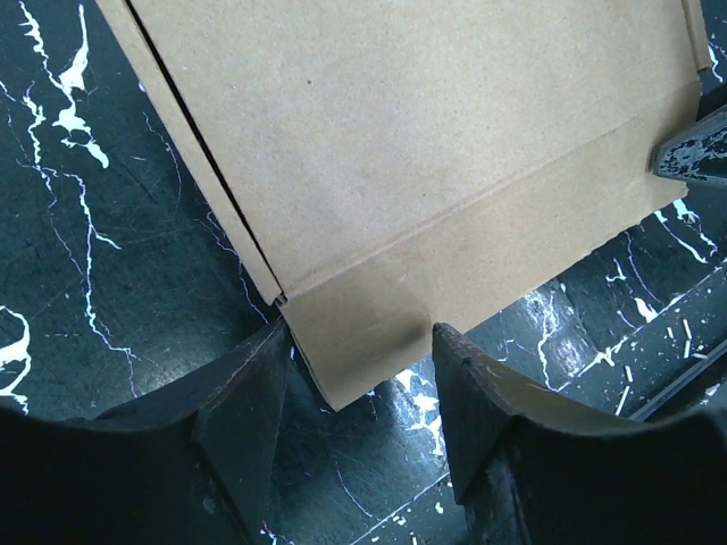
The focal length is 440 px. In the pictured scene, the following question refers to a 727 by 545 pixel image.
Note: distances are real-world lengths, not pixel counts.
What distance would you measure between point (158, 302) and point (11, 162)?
73mm

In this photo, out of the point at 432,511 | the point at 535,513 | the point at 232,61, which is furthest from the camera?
the point at 432,511

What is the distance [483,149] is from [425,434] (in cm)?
11.3

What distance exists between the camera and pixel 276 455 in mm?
169

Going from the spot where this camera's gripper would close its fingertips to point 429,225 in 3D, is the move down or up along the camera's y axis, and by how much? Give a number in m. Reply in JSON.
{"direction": "up", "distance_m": 0.036}

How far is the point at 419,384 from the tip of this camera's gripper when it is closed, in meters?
0.05

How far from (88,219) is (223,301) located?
58 millimetres

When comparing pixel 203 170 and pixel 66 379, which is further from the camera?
pixel 66 379

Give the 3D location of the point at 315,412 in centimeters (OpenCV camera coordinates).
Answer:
(-2.0, 5.3, 17.3)

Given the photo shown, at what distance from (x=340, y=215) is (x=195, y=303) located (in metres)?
0.07

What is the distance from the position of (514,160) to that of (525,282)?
0.04 m

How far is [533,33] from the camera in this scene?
14.3cm

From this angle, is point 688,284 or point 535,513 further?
point 688,284

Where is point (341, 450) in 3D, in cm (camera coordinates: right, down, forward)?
(-0.9, 6.8, 17.4)

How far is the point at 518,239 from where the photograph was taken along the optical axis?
6.16 inches

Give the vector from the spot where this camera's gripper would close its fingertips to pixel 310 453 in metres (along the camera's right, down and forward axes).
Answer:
(-0.019, 0.049, 0.022)

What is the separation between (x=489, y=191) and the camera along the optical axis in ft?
0.49

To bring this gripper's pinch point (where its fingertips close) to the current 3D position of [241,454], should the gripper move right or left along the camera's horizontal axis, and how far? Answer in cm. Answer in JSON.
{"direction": "left", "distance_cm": 2.4}

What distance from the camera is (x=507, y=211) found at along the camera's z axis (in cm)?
15.2

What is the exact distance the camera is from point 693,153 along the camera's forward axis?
0.16 meters

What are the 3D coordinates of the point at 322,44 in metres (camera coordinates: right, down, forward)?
(-0.013, -0.068, 0.128)

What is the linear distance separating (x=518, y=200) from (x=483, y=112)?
0.03 m

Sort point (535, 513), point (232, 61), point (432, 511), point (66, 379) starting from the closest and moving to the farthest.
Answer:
point (535, 513)
point (232, 61)
point (66, 379)
point (432, 511)

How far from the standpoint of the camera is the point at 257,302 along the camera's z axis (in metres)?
0.17

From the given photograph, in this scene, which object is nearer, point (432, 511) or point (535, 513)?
point (535, 513)

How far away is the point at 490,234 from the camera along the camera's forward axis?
0.499ft

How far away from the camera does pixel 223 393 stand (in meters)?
0.09
